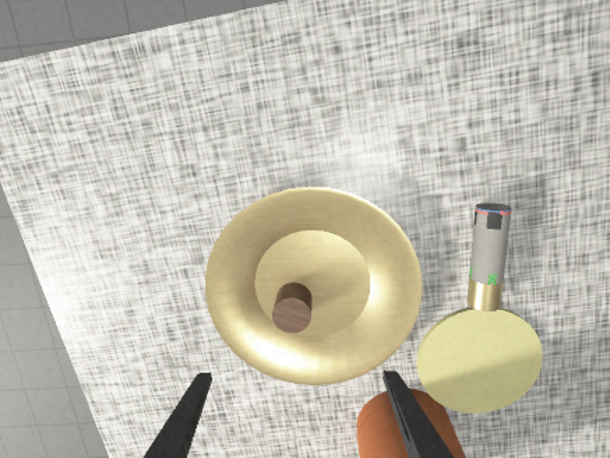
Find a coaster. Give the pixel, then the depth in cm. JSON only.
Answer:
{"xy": [479, 359], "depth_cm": 28.1}

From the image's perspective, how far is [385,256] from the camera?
0.828 ft

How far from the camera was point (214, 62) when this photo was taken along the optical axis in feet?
0.754

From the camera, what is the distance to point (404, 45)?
8.79 inches

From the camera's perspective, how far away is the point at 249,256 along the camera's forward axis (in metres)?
0.259

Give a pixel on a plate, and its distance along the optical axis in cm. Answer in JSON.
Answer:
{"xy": [337, 272], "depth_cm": 26.5}

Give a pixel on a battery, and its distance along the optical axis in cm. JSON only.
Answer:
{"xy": [489, 256], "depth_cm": 24.0}

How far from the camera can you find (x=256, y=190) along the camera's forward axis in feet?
0.832

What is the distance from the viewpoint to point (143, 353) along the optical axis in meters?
0.296

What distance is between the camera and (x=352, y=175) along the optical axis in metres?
0.248

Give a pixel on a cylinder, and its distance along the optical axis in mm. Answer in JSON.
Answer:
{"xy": [292, 307], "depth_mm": 248}

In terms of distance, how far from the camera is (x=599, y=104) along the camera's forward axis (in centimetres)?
22.9
